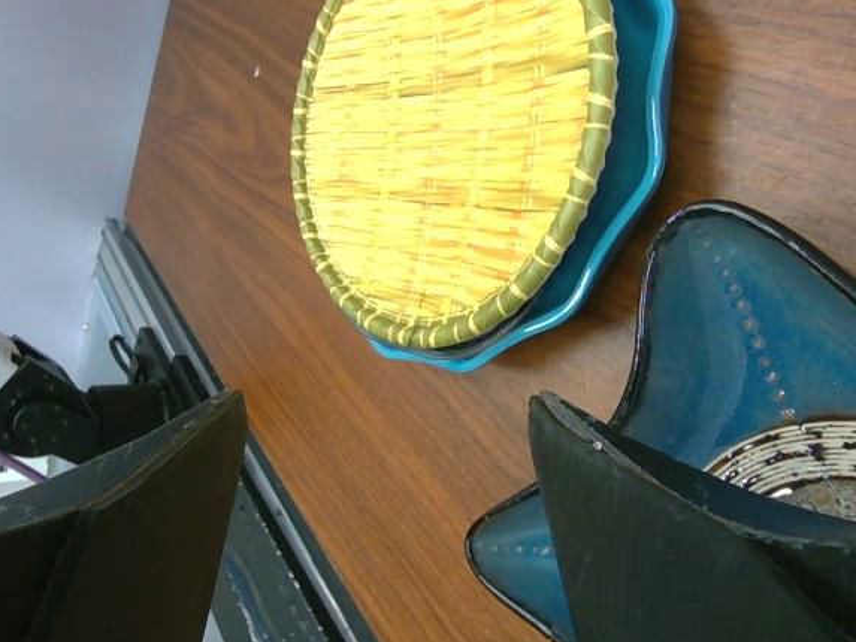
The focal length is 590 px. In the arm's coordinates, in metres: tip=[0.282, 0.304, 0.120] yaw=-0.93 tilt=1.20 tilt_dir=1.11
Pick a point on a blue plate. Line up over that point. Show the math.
Blue plate: at (644, 15)
Spot straight below the gripper: (602, 398)
Error right in the picture ~ 0.037 m
Error up in the picture ~ 0.121 m
Picture right, in the arm's axes = (cos(yaw), sin(yaw)) = (cos(-0.93), sin(-0.93)) = (0.598, -0.802)
Picture up, in the arm's axes = (-sin(yaw), cos(yaw)) = (0.802, 0.598)
Move = error right * picture right + error up * picture up = 0.037 * (0.598, -0.802) + 0.121 * (0.802, 0.598) = (0.119, 0.043) m
New position = tip + move = (0.282, 0.304) + (0.119, 0.043) = (0.401, 0.347) m
Length of the move = sqrt(0.119**2 + 0.043**2) = 0.127 m
Lined up already (within 0.02 m)? 0.127 >= 0.02, so no
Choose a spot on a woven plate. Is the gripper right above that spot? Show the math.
Woven plate: at (459, 82)
Spot straight below the gripper: (602, 398)
Error right in the picture ~ -0.035 m
Error up in the picture ~ 0.125 m
Picture right, in the arm's axes = (cos(yaw), sin(yaw)) = (cos(-0.93), sin(-0.93)) = (0.598, -0.802)
Picture up, in the arm's axes = (-sin(yaw), cos(yaw)) = (0.802, 0.598)
Move = error right * picture right + error up * picture up = -0.035 * (0.598, -0.802) + 0.125 * (0.802, 0.598) = (0.079, 0.103) m
New position = tip + move = (0.282, 0.304) + (0.079, 0.103) = (0.361, 0.407) m
Length of the move = sqrt(0.079**2 + 0.103**2) = 0.130 m
Lined up (within 0.02 m)? 0.130 >= 0.02, so no
